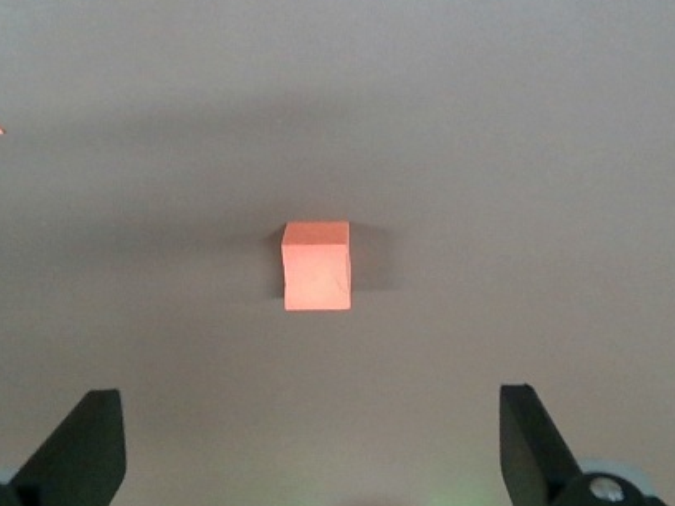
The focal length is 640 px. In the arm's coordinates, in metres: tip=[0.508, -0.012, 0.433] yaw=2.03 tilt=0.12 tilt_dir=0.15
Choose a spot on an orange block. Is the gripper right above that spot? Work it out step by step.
Orange block: pixel (315, 247)
Where the gripper would land: (355, 117)
Offset right in the image ≈ -0.036 m
Offset up in the image ≈ -0.107 m
Image right, in the arm's axes = (cos(yaw), sin(yaw)) = (cos(2.03), sin(2.03)) = (-0.443, 0.896)
Image up, in the arm's axes = (-sin(yaw), cos(yaw)) = (-0.896, -0.443)
Move = offset right × image right + offset up × image up = -0.036 × (-0.443, 0.896) + (-0.107) × (-0.896, -0.443) = (0.112, 0.015) m
Target = tip + move = (0.508, -0.012) + (0.112, 0.015) = (0.620, 0.003) m
Distance to move = √(0.112² + 0.015²) = 0.113 m
Lined up (within 0.02 m)? 0.113 ≥ 0.02, so no
